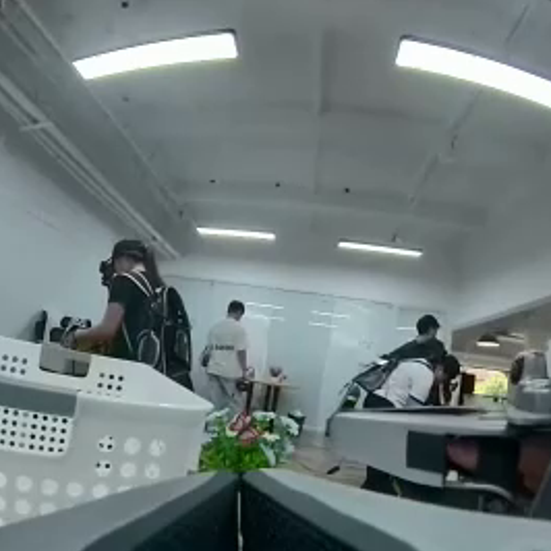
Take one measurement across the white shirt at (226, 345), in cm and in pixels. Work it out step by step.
Actual span ≈ 63.7 cm
Edge pixels: (226, 320), (226, 375)
Span in pixels = 375 - 320 = 55 px
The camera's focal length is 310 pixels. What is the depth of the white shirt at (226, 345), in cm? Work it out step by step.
Distance = focal length · actual span / span in pixels = 310 · 63.7 / 55 = 359.0 cm
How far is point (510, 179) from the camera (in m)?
3.094
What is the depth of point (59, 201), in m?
3.366
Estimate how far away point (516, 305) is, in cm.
329.1
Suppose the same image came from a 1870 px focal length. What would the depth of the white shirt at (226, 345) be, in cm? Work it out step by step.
Distance = focal length · actual span / span in pixels = 1870 · 63.7 / 55 = 2165.8 cm
